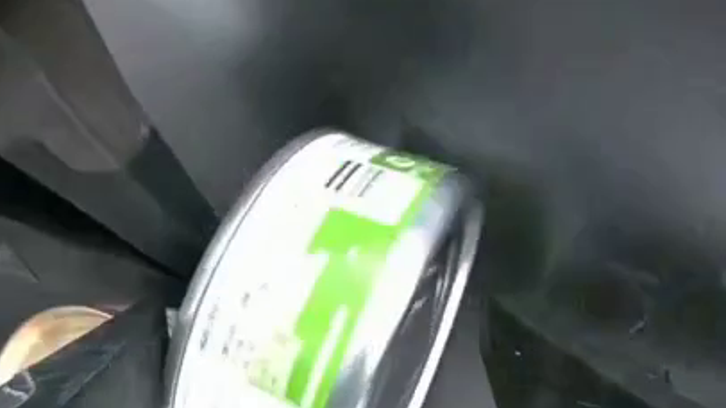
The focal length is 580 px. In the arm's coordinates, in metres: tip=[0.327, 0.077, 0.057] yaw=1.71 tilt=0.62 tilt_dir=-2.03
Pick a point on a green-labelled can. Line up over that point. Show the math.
Green-labelled can: at (322, 340)
Going straight down, the gripper lands at: (339, 329)
Gap right in the image: about 0.002 m
Gap up in the image: about 0.000 m
Image right, in the arm's axes = (cos(yaw), sin(yaw)) = (cos(1.71), sin(1.71)) = (-0.139, 0.990)
Image up, in the arm's axes = (-sin(yaw), cos(yaw)) = (-0.990, -0.139)
Move = gap right * image right + gap up * image up = 0.002 * (-0.139, 0.990) + 0.000 * (-0.990, -0.139) = (0.000, 0.002) m
Target = tip + move = (0.327, 0.077) + (0.000, 0.002) = (0.327, 0.079) m
Length of the move = sqrt(0.000^2 + 0.002^2) = 0.002 m
Lined up before moving (within 0.02 m)? 0.002 < 0.02, so yes
